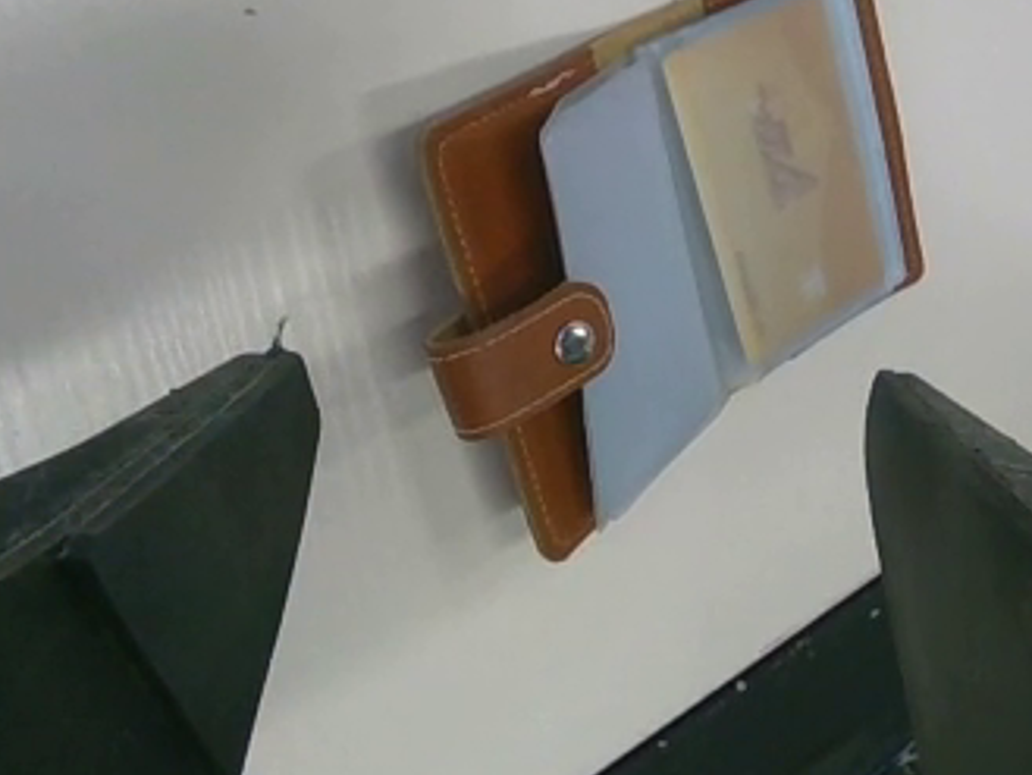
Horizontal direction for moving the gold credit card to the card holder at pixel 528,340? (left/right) left
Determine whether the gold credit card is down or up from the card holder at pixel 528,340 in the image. up
